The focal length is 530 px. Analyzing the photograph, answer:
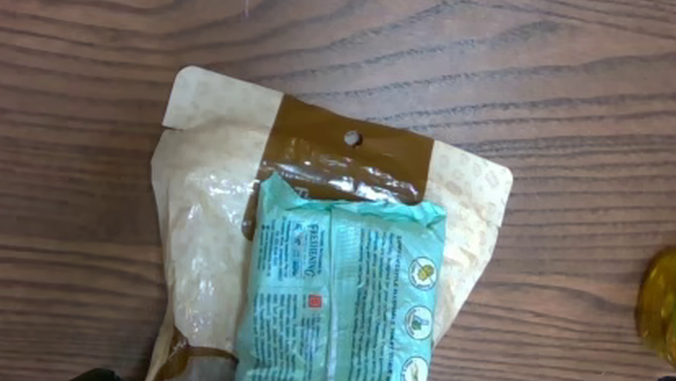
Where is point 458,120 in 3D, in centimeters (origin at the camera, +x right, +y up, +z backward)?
(5.5, 3.2, -24.1)

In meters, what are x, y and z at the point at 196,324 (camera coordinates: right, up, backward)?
(-0.054, -0.051, -0.206)

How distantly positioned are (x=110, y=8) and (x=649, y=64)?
242 millimetres

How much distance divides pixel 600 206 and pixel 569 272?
36 millimetres

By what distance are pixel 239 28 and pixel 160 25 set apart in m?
0.031

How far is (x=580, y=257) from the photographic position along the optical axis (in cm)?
25.2

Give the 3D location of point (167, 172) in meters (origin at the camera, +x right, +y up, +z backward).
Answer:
(-0.067, 0.007, -0.216)

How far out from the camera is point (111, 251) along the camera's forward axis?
233 millimetres

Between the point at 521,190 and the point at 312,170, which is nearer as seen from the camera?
the point at 312,170

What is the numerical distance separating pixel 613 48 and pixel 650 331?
141mm

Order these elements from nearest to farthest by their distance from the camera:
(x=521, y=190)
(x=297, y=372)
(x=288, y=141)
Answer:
(x=297, y=372) < (x=288, y=141) < (x=521, y=190)

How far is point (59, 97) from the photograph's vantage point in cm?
22.6

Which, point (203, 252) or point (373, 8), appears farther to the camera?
point (373, 8)

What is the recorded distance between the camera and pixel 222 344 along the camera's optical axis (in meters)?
0.205

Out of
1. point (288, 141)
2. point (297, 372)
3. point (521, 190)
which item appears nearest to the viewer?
point (297, 372)

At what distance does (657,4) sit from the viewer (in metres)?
0.243

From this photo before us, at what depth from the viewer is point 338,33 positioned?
0.763 feet

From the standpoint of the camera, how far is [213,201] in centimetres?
21.3

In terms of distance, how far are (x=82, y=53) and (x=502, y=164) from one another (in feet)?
0.609

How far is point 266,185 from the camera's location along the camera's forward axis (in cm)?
21.2

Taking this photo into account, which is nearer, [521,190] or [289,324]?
[289,324]

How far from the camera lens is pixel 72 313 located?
0.770ft

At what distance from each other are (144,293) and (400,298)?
0.373ft
